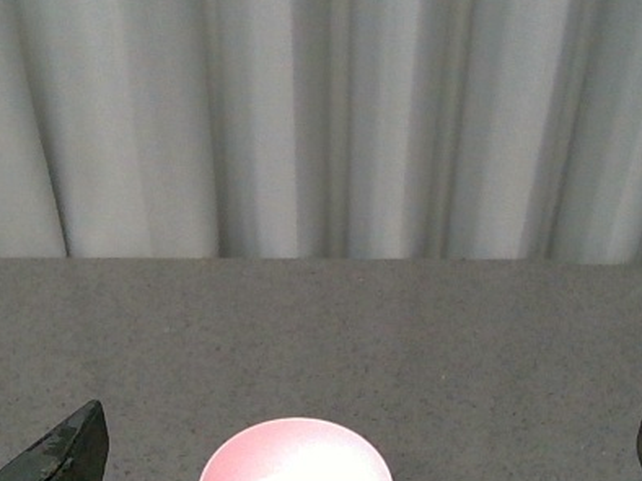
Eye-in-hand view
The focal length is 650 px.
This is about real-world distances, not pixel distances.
How far apart, point to point, are the spot at pixel (x=74, y=193) and the spot at pixel (x=111, y=230)? Round it. Reply in plain English.
Answer:
Best guess: 2 inches.
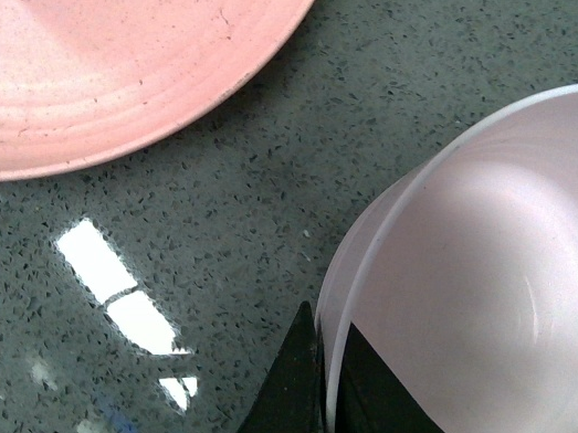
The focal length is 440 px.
How far apart, point to point, are the spot at pixel (x=90, y=105) and the spot at pixel (x=16, y=82)? Round it. Reply in plain English.
Answer:
Best guess: 1 inch.
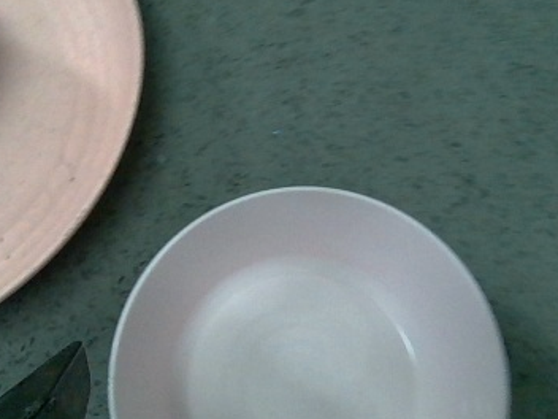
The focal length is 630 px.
How far apart, point to point, are the spot at pixel (x=236, y=318) and the spot at pixel (x=178, y=110)? Round it. Reply in plain English.
Answer:
Best guess: 4 inches.
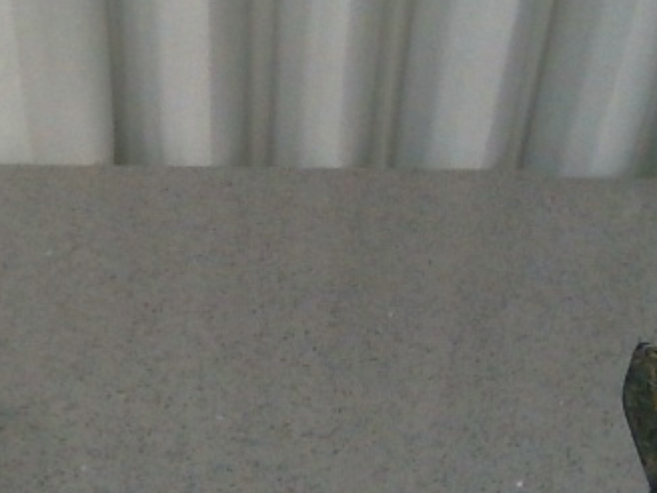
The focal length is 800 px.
How far apart, point to point, are the spot at pixel (x=159, y=135) and the spot at pixel (x=639, y=83)? Round it. Reply in plain English.
Answer:
Best guess: 17 inches.
